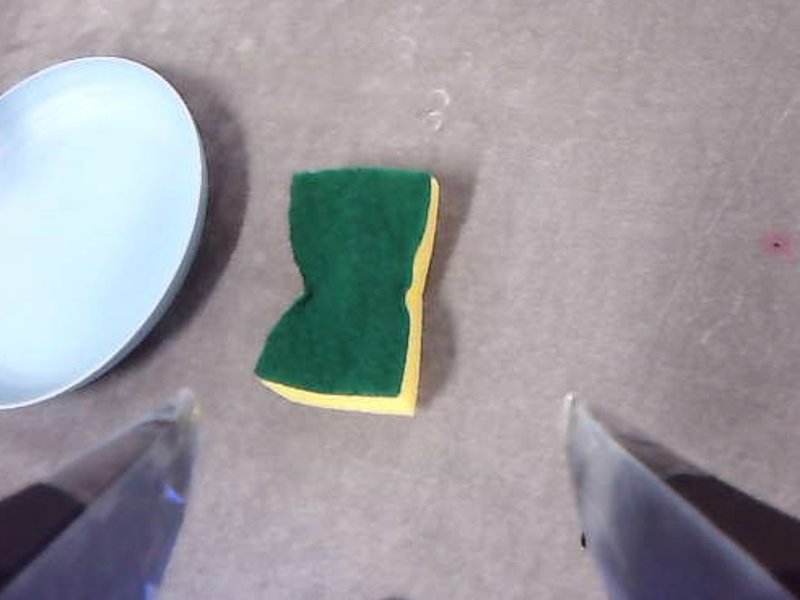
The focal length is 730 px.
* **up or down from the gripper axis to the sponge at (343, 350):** down
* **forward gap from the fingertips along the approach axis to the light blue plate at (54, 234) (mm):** 276
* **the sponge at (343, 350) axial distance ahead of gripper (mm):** 149
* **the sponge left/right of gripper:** left
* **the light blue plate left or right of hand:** left
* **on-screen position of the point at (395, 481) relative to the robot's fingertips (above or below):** below
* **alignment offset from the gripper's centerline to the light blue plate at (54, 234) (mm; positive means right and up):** -183, -56
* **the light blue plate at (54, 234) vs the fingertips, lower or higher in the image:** higher
